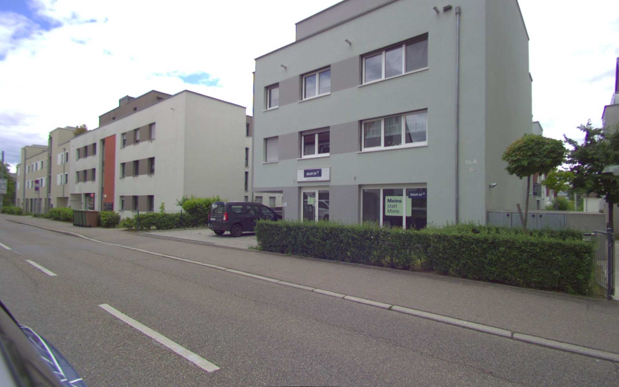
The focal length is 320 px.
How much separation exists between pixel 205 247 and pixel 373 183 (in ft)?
22.5

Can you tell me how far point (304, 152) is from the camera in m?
15.9

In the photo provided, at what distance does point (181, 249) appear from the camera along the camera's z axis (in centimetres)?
1124

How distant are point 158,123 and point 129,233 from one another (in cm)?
1220

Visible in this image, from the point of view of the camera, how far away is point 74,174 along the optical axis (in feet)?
133

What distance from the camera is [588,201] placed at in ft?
254

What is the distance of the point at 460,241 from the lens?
6.39 metres

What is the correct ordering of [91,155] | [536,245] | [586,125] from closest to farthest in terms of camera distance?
[536,245], [586,125], [91,155]

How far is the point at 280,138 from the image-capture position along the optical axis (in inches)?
650

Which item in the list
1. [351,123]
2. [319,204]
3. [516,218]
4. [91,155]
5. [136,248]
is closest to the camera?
[516,218]

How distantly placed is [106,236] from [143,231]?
67.3 inches

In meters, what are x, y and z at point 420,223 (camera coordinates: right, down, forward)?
(5.99, 1.59, 16.63)

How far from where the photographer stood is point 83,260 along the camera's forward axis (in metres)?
8.94

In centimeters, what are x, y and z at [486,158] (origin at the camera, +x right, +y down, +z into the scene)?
(583, -105, 1034)

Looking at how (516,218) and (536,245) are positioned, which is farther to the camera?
(516,218)

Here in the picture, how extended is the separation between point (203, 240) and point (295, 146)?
6.08 metres

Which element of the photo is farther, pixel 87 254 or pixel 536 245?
pixel 87 254

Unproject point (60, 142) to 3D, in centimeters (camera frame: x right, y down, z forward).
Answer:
(-3555, -710, 4679)

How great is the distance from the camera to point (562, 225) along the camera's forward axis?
9.22m

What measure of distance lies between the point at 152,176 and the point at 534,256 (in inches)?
1036

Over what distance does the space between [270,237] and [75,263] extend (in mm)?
5188

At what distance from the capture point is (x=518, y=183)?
50.9 feet

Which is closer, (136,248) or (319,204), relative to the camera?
(136,248)
